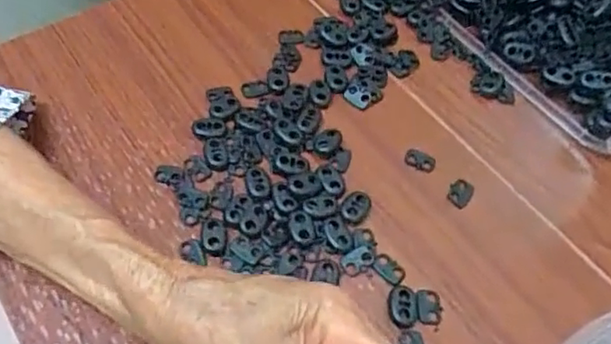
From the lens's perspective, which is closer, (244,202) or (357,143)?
(244,202)

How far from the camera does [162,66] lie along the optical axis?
16.39 inches

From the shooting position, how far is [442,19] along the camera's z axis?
1.597 ft

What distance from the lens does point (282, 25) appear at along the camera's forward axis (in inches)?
18.23

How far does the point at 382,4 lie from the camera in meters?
0.493

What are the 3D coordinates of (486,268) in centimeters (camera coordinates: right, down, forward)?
(10.2, 5.5, 37.8)

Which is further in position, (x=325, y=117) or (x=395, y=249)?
(x=325, y=117)

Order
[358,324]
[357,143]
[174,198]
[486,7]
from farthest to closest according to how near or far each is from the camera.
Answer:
[486,7]
[357,143]
[174,198]
[358,324]

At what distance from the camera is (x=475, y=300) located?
1.195ft

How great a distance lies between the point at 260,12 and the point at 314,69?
0.070m

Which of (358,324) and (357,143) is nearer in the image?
(358,324)

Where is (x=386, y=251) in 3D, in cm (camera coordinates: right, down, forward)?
(4.5, 4.5, 36.8)

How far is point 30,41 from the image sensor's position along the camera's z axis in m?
0.410

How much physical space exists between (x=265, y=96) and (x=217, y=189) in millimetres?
82

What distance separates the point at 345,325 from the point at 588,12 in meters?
0.323

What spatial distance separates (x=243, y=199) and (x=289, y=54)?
0.132 meters

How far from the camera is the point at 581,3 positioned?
468 mm

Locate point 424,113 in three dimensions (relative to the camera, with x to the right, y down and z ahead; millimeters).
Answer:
(79, -41, 431)

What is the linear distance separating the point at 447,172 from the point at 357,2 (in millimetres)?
168

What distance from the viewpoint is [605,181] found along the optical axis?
0.430 meters

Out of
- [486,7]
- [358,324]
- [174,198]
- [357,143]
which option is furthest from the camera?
[486,7]

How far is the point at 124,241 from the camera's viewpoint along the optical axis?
0.285 m

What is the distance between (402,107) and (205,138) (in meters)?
0.141
